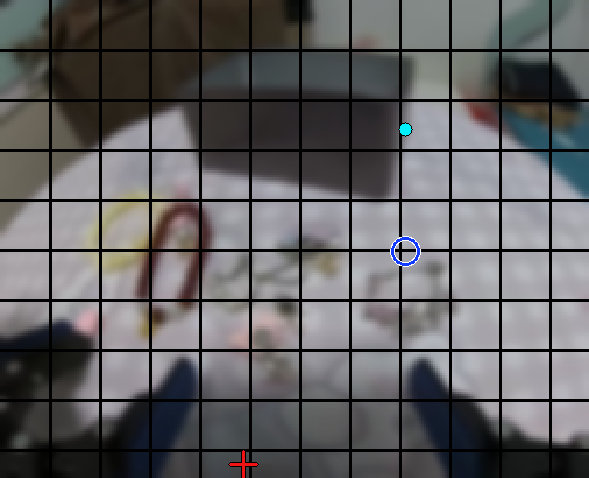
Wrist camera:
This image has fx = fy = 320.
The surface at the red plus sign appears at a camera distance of 4.0 in.
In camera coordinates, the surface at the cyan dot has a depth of 8.2 in.
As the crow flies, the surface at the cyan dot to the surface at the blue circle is 3.8 in.
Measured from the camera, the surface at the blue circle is 6.5 in away.
